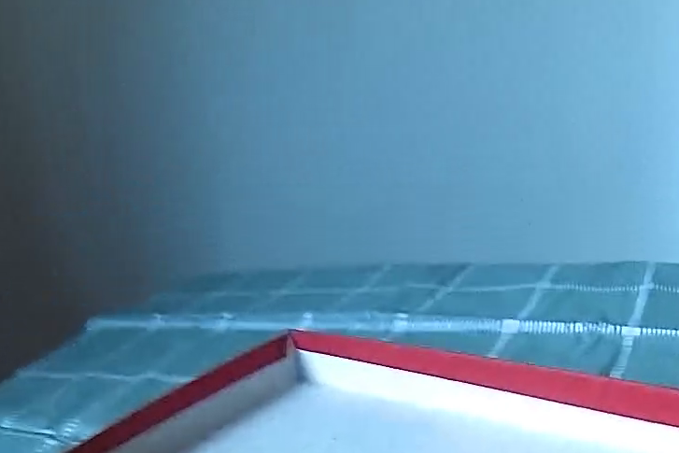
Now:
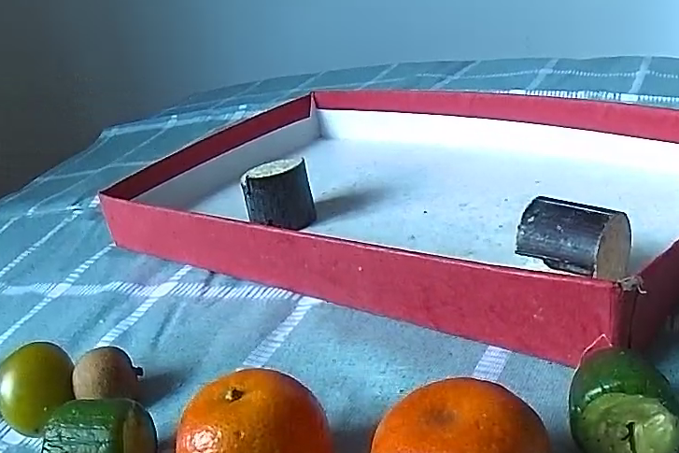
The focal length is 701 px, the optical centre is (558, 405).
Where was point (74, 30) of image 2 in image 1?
[69, 191]
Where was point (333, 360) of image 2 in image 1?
out of view
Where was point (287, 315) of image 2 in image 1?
out of view
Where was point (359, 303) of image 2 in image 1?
out of view
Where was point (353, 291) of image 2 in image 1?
out of view
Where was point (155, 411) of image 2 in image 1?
out of view
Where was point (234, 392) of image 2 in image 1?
out of view
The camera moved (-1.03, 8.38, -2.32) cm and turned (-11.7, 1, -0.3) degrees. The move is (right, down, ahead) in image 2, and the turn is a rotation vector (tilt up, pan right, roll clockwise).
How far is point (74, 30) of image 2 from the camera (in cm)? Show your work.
Match in image 1: (69, 191)
Lens distortion: too large to triangulate
Depth ≈ 74.9 cm
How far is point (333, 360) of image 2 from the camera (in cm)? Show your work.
Match in image 1: out of view, so can't triangulate
Depth ≈ 23.9 cm
